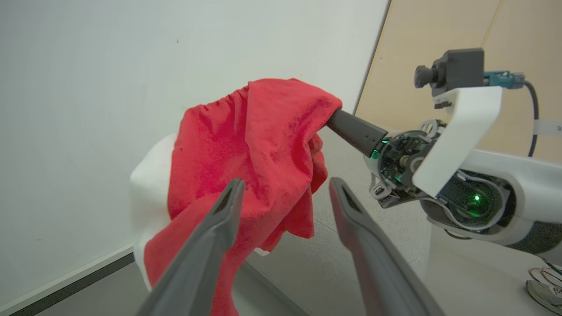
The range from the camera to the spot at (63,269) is 47.8 centimeters.
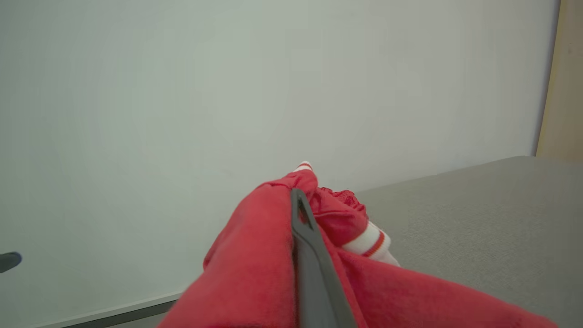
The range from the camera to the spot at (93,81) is 53.5 centimeters.
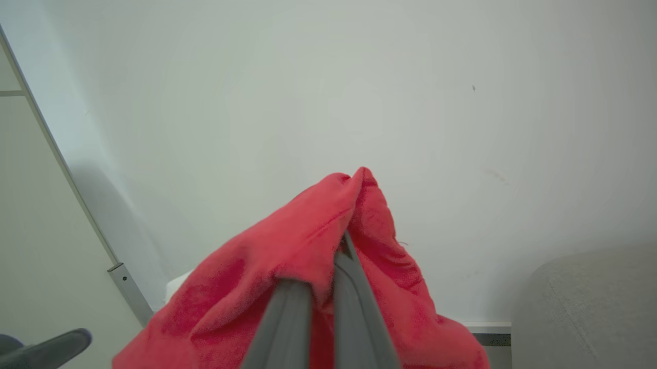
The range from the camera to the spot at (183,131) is 66.2 centimeters.
